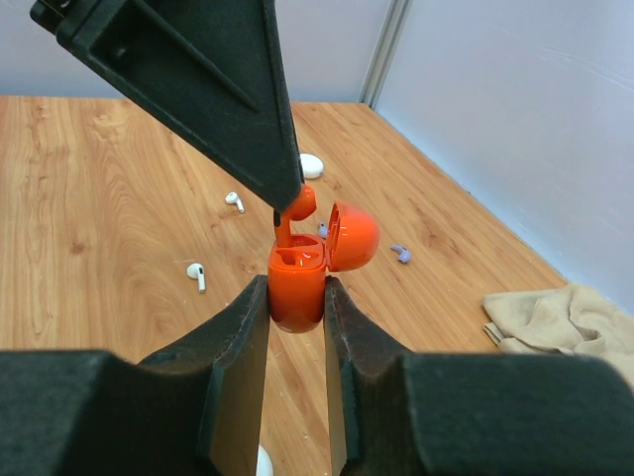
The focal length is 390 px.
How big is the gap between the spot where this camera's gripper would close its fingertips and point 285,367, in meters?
0.220

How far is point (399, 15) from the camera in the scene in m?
0.777

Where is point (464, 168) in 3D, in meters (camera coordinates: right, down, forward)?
(0.279, -0.125, 0.713)

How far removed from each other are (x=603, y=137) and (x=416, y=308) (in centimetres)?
35.5

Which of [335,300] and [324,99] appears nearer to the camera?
[335,300]

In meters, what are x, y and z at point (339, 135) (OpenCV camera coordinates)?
(0.047, -0.188, 0.723)

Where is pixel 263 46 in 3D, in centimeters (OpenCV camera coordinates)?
(-1.7, -6.2, 12.5)

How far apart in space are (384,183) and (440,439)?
61.4 centimetres

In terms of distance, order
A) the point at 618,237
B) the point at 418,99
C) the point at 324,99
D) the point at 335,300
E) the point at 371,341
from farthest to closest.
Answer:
the point at 324,99, the point at 418,99, the point at 618,237, the point at 335,300, the point at 371,341

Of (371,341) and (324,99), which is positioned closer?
(371,341)

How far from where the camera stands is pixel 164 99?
0.124 m

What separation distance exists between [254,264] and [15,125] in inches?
15.33

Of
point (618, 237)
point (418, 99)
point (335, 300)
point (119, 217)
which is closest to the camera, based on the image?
point (335, 300)

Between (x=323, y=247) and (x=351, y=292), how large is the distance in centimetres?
30.0

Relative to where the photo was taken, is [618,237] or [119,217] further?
[618,237]

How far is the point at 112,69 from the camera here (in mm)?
115

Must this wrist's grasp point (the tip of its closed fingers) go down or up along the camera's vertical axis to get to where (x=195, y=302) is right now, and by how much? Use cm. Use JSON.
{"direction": "down", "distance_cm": 4.6}

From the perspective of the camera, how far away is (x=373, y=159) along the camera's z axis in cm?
68.7

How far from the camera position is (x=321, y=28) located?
74.5 centimetres

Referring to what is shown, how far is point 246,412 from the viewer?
0.279 feet

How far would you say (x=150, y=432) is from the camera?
4.2 cm

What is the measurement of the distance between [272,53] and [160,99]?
3.9cm

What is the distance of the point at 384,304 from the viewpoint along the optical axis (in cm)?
42.9

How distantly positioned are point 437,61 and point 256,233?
1.698ft

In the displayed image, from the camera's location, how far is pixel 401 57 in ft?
2.638

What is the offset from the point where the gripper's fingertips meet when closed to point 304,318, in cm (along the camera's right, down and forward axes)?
(0.3, 0.9, -1.6)

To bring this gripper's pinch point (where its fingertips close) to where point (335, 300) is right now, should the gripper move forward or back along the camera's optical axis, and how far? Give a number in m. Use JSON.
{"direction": "back", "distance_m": 0.032}
